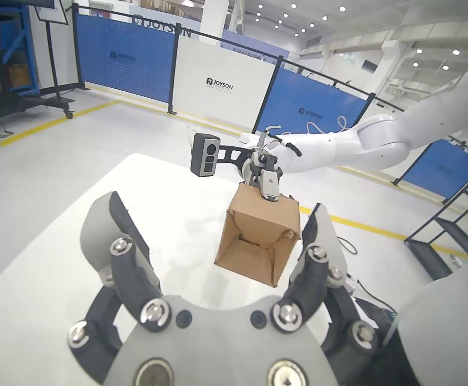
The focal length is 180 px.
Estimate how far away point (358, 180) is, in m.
2.77
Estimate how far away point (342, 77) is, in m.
4.25
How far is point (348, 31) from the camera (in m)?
4.11
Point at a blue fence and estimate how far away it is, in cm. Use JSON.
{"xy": [125, 56], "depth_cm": 240.6}
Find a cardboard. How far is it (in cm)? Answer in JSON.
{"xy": [262, 231], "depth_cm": 19.1}
